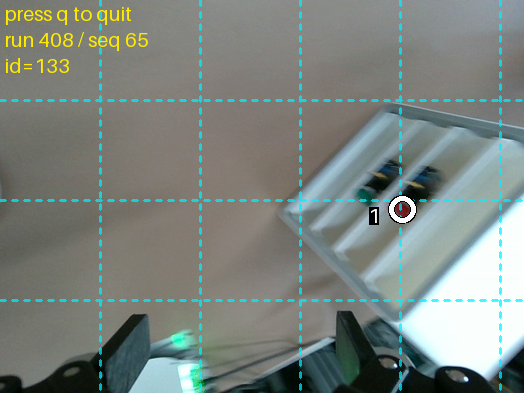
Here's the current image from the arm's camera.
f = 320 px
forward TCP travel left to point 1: 28 cm
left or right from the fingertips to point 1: Right
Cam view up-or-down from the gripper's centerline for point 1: Up
